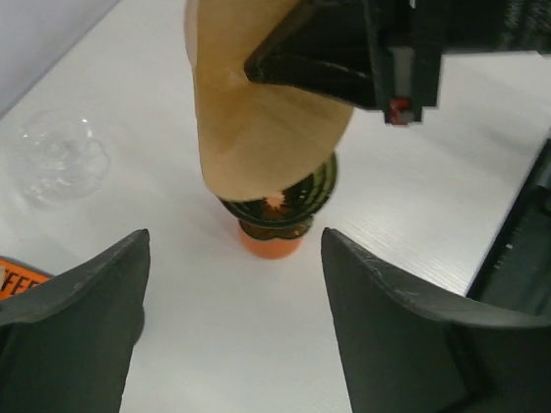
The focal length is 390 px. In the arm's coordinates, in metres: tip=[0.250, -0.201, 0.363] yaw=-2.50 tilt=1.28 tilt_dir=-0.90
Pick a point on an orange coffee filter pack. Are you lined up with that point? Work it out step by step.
Orange coffee filter pack: at (17, 277)
Spot straight below the gripper: (266, 315)
Gap right in the picture ≈ -0.295 m
Gap up in the picture ≈ 0.041 m
Picture right, in the arm's axes = (cos(yaw), sin(yaw)) = (cos(-2.50), sin(-2.50)) = (-0.801, -0.598)
Picture up, in the arm's axes = (-sin(yaw), cos(yaw)) = (0.598, -0.801)
Move = gap right · picture right + gap up · picture up = -0.295 · (-0.801, -0.598) + 0.041 · (0.598, -0.801) = (0.261, 0.144) m
New position = tip + move = (0.250, -0.201) + (0.261, 0.144) = (0.511, -0.057) m
Length of the move = √(0.261² + 0.144²) = 0.298 m
Lined up (within 0.02 m)? 0.298 ≥ 0.02, so no
